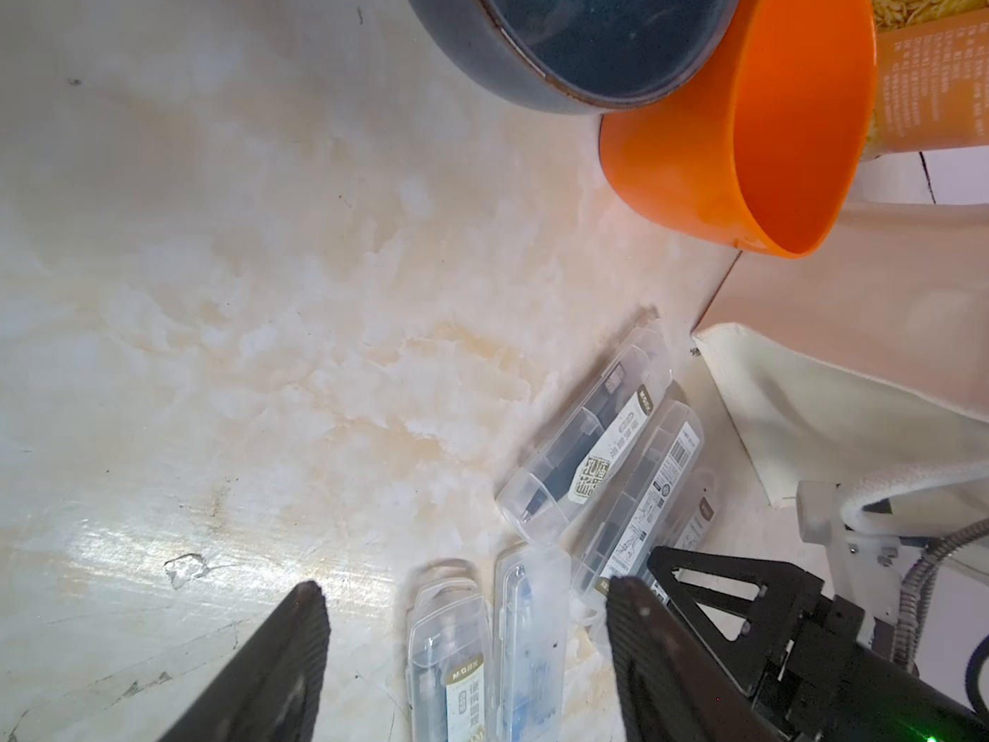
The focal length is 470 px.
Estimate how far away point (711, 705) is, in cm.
6.4
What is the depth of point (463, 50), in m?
0.144
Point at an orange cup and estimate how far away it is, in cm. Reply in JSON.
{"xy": [731, 182], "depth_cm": 17.5}
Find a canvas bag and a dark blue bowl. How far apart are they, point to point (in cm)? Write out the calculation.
Canvas bag: pixel (923, 343), depth ≈ 23.0 cm
Dark blue bowl: pixel (580, 27), depth ≈ 19.1 cm
Offset in the image plane ≈ 21.4 cm
Depth offset = 23.0 − 19.1 = 3.9 cm
Distance = √(offset in the image plane² + depth offset²) = √(21.4² + 3.9²) = 21.8 cm
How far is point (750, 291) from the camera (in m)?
0.300
